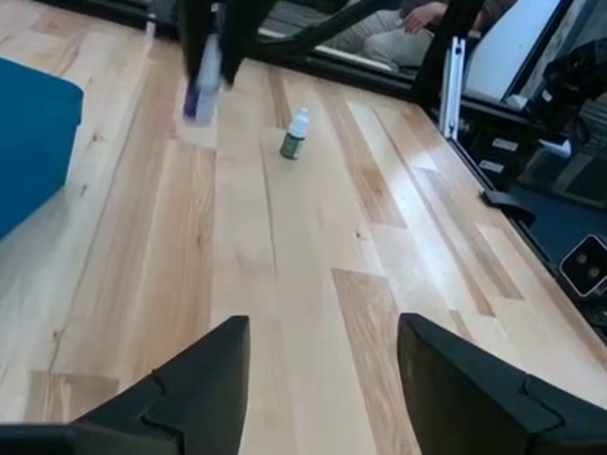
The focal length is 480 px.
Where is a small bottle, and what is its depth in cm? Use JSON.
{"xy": [296, 135], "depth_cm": 46.1}
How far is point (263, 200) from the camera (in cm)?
39.9
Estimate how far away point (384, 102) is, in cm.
71.6
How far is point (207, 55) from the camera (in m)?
0.264
